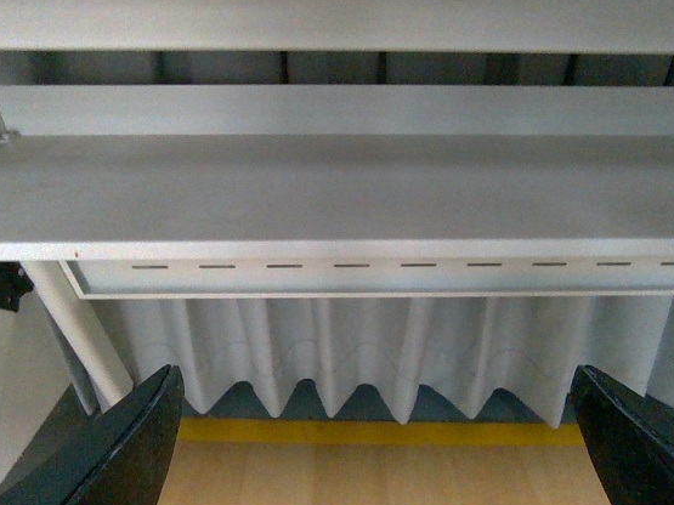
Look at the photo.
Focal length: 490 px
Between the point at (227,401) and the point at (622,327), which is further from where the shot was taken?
The point at (227,401) is further.
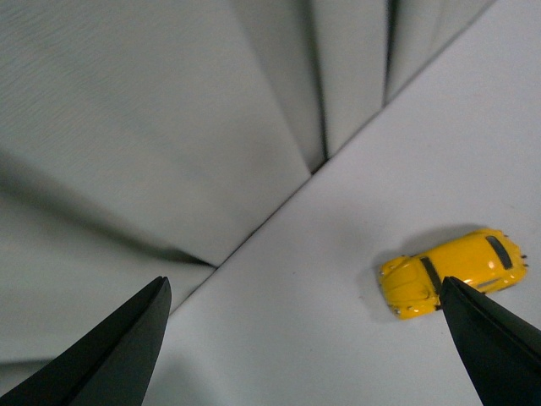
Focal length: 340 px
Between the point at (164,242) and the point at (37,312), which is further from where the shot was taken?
The point at (164,242) is further.
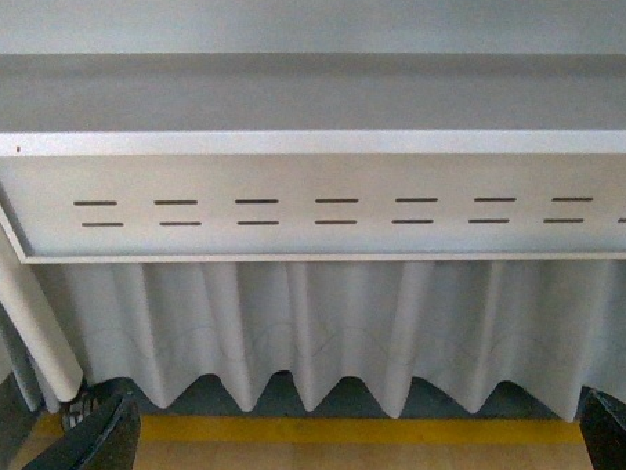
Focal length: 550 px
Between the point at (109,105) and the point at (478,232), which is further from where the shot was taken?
The point at (478,232) is further.
